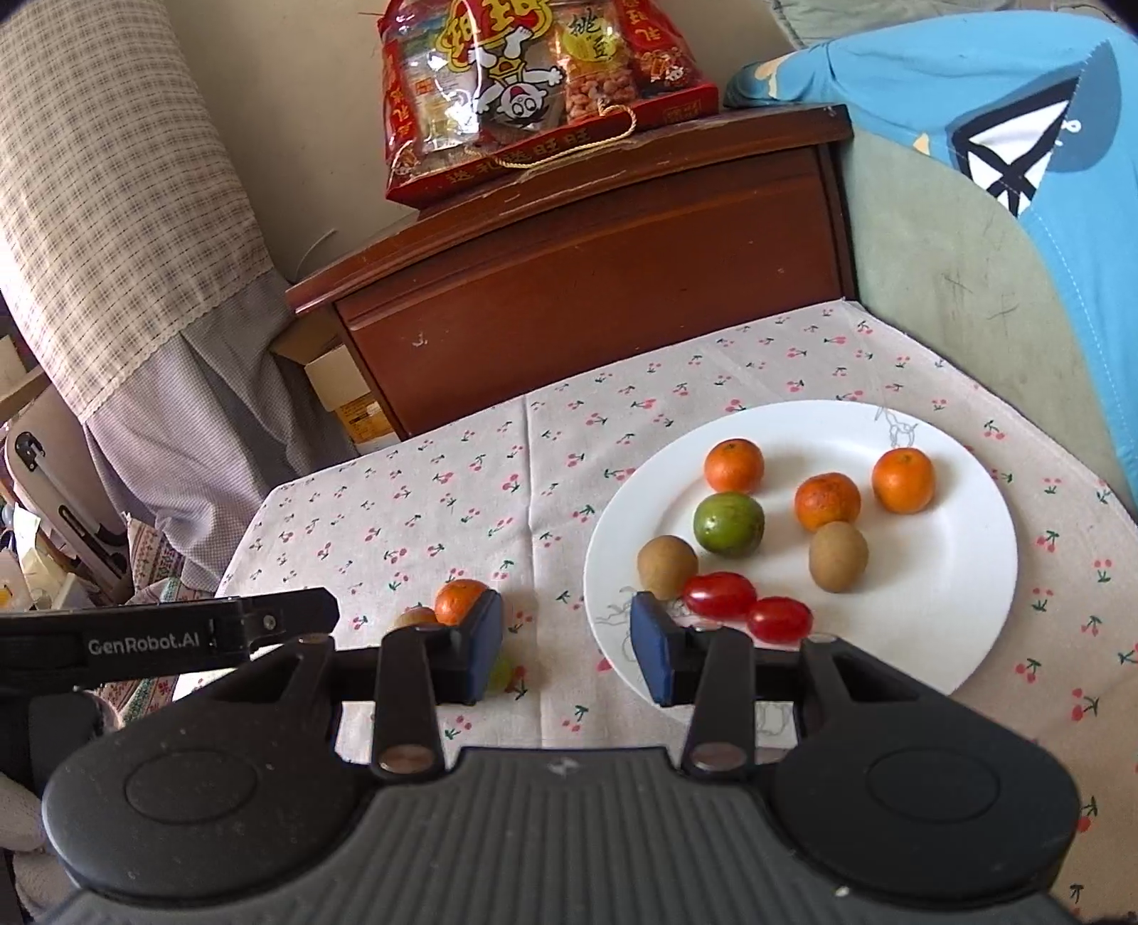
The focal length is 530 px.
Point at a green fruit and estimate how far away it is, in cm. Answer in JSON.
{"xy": [729, 525], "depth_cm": 22.1}
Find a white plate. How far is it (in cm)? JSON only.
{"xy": [930, 602], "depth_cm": 17.2}
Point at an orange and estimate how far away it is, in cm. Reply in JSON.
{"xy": [902, 473], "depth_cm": 20.2}
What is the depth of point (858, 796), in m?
0.04
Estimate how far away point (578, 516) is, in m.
0.30
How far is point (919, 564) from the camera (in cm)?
18.8
